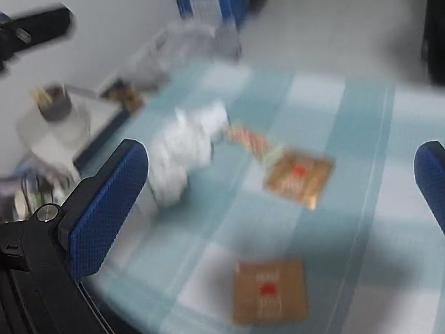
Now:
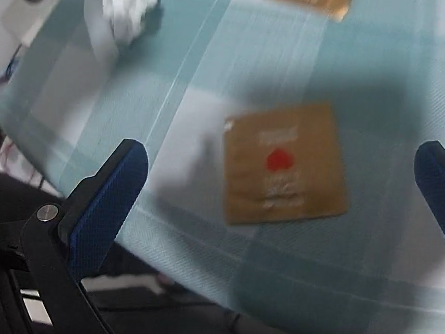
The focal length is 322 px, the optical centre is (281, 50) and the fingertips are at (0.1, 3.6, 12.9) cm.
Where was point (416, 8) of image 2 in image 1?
[363, 199]
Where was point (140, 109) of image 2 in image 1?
[175, 251]
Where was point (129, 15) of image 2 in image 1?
[166, 185]
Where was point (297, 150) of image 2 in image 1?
[279, 284]
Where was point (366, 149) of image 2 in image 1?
[322, 285]
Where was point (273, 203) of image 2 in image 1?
[263, 313]
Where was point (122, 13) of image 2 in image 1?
[161, 183]
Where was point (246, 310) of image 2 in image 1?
out of view
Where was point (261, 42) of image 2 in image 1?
[259, 219]
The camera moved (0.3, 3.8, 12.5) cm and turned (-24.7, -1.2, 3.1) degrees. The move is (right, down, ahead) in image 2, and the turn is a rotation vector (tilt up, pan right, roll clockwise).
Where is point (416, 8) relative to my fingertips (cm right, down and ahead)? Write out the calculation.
Same point in image 1: (363, 199)
Lens distortion: large, but it has little effect on this depth
With the camera's turn undone = (363, 199) rotated by (24.7, 1.2, -3.1) degrees = (366, 47)
Parallax in x = 366 - 416 = -50 px
Pixels from centre = 366 - 281 = 85 px
Depth = (focal length · move right - pixels from centre · move ahead) / parallax = (322 · 0.3 - 85 · 12.5) / (-50) = (96.6 - 1062.5) / (-50) = -965.9 / (-50) = 19.3 cm
Right of the camera ≈ 8.7 cm
Down from the camera ≈ -2.7 cm
Offset = (right, down, depth) - fingertips = (8.7, -2.7, 19.3) - (0.1, 3.6, 12.9) = (8.6, -6.3, 6.4) cm
If I closed now, would that point be between the fingertips? no
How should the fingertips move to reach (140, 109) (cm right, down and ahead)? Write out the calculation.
Same point in image 1: (175, 251)
Lens distortion: too large to triangulate
Depth by eye ≈ 19.7 cm
Right of the camera ≈ -9.4 cm
Down from the camera ≈ 3.9 cm
Offset = (right, down, depth) - fingertips = (-9.4, 3.9, 19.7) - (0.1, 3.6, 12.9) = (-9.5, 0.3, 6.8) cm
If I closed now, would that point be between the fingertips? no
